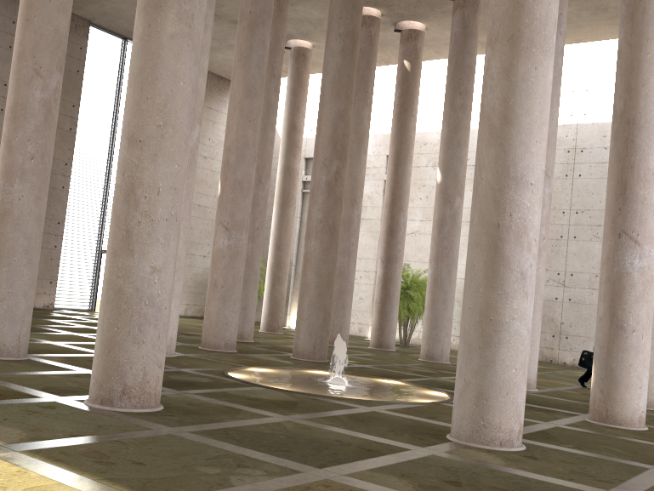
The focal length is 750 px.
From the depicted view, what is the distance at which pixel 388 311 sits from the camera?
2368cm

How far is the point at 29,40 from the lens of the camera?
460 inches

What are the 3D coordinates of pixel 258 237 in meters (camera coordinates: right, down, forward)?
(-1.92, -0.21, 20.93)

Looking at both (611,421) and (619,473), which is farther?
(611,421)

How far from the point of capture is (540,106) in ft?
28.3

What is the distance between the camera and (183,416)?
822 centimetres

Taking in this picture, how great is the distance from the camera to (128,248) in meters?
8.27

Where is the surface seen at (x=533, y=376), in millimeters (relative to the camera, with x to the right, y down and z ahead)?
(4221, 2677, 15544)

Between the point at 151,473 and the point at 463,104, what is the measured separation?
17.2 meters

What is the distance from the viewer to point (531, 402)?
43.6 feet

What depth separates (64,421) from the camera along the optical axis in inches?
285

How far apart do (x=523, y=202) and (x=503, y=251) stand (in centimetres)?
60

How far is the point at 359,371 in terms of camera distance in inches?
617

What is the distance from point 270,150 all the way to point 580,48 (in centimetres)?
1241

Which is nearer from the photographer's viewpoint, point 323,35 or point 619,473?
point 619,473

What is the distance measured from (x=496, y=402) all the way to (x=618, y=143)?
17.7 feet

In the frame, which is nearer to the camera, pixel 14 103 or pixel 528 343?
pixel 528 343

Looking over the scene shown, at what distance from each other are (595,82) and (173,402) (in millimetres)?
21359

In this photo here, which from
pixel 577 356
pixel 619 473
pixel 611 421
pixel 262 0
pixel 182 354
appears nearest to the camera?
pixel 619 473

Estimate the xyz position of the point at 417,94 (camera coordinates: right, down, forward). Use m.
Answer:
(2.92, -4.84, 24.34)

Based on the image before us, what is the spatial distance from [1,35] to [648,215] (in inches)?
832

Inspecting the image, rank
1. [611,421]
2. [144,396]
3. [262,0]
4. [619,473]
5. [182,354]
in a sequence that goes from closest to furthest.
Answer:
[619,473] < [144,396] < [611,421] < [182,354] < [262,0]

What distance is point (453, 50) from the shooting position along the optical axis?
70.0 ft
